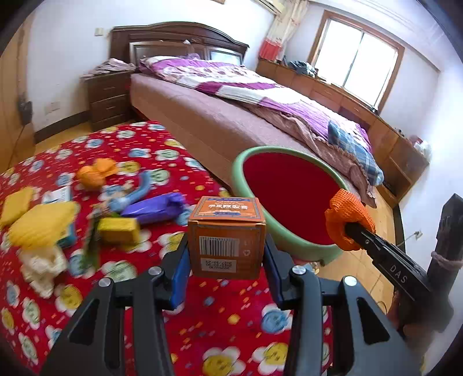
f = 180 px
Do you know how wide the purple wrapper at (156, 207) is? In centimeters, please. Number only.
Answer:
2.8
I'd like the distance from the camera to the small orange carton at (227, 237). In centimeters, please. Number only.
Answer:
9.1
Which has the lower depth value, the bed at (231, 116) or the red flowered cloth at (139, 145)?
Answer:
red flowered cloth
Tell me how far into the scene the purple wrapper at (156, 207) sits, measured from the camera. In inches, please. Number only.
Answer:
7.3
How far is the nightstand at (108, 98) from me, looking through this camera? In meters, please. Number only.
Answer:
1.120
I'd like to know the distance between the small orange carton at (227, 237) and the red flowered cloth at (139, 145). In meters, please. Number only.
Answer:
0.288
